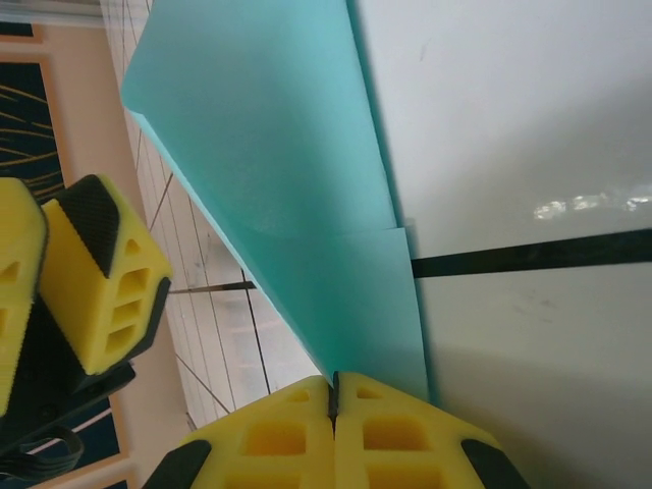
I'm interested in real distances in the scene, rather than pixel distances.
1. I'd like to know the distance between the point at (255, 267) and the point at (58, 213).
Just about 7.2 cm.
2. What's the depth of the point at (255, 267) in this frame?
Approximately 8.2 cm.
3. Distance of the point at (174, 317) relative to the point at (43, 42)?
Roughly 51.6 cm.
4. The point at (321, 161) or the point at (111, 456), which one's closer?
Pretty sure it's the point at (321, 161).
